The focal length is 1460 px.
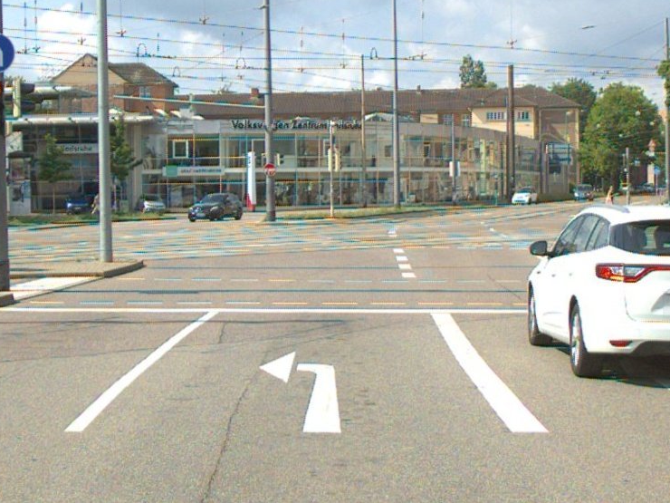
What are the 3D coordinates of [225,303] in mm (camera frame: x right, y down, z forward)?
(-1545, 692, 20631)

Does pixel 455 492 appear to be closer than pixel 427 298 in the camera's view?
Yes

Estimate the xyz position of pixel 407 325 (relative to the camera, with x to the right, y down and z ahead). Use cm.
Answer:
(86, 84, 1743)

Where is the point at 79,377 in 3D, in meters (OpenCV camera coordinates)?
(-2.12, 1.00, 12.10)

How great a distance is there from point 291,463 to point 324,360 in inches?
207

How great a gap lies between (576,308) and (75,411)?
16.2 feet

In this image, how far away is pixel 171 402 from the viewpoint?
35.3ft

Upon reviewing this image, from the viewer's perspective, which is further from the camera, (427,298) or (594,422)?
(427,298)

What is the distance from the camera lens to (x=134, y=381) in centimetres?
1187

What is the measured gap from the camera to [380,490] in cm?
773

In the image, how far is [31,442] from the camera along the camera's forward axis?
8.91m

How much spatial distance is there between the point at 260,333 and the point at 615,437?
23.8ft

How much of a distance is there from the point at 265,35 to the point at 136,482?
6436 cm

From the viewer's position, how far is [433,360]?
1374 centimetres

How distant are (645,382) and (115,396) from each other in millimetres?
4370

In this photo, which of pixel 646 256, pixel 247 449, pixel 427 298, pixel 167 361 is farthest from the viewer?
pixel 427 298

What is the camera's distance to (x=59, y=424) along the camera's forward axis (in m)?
9.60

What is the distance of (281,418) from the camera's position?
10046 mm

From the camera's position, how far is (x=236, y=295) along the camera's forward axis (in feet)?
73.2

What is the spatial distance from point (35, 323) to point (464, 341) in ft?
16.7

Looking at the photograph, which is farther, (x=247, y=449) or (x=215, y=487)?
(x=247, y=449)

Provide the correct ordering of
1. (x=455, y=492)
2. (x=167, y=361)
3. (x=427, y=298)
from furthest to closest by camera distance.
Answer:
(x=427, y=298), (x=167, y=361), (x=455, y=492)

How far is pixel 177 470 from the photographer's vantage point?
26.7 ft
